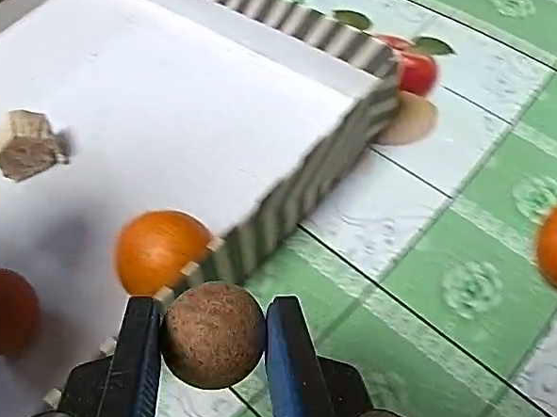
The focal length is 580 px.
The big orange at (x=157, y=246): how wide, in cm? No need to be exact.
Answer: 3 centimeters
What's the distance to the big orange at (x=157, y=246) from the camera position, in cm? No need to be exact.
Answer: 18 centimeters
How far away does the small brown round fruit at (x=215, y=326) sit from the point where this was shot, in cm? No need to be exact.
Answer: 11 centimeters
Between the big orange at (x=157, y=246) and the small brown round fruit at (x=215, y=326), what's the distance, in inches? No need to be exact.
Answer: 3 inches
